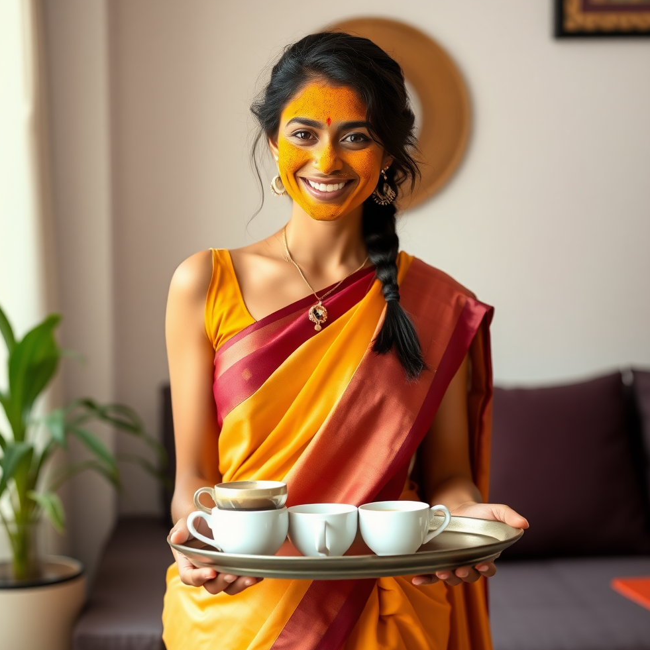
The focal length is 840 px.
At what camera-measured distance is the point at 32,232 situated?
2.58 metres

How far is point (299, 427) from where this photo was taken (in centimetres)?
124

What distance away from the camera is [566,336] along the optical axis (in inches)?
122

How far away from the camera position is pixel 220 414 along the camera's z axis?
50.7 inches

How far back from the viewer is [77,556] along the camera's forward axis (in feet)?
9.79

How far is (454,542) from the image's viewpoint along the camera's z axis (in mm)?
1117

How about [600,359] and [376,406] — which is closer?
[376,406]

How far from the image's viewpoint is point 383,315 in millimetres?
1315

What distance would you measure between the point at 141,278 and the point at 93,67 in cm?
73

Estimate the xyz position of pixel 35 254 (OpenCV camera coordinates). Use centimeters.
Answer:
(-89, -22, 259)

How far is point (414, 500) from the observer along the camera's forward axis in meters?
1.30

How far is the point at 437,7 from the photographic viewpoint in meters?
2.98

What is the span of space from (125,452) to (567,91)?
6.74ft

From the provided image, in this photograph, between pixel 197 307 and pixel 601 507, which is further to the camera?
pixel 601 507

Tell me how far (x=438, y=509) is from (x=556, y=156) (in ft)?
7.25

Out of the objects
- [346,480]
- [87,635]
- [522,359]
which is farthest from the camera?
[522,359]

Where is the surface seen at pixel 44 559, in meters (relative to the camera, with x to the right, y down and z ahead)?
(-0.78, 0.65, 2.34)

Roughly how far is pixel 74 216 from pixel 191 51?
2.35ft

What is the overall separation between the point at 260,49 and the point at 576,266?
138 cm

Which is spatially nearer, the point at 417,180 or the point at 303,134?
the point at 303,134

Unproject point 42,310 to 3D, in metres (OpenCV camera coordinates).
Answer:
(-0.88, -0.05, 2.62)

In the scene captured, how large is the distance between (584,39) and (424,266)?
1.99 m

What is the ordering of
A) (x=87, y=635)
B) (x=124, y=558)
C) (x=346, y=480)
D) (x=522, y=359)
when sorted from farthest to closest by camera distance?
(x=522, y=359)
(x=124, y=558)
(x=87, y=635)
(x=346, y=480)
